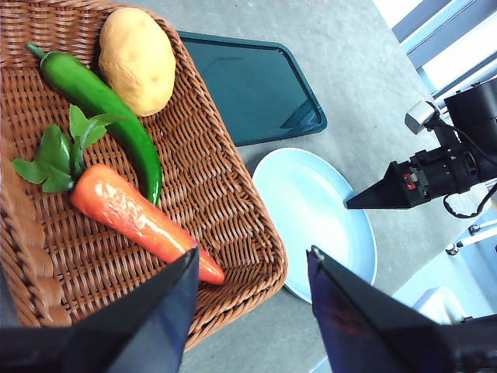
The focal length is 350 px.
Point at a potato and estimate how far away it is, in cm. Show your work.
Pixel: (138, 58)
Edges: (110, 85), (166, 35)
Size in pixels = √((166 - 110)² + (85 - 35)²) = 75 px
True size ≈ 6.7 cm
Depth = focal length × true size / size in pixels = 350 × 6.7 / 75 = 31.3 cm
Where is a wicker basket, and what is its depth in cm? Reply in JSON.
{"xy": [226, 194], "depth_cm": 32.9}
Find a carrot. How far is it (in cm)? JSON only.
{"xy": [138, 219], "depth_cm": 26.4}
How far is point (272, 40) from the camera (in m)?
0.57
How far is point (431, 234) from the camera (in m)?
0.61
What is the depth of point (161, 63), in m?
0.31
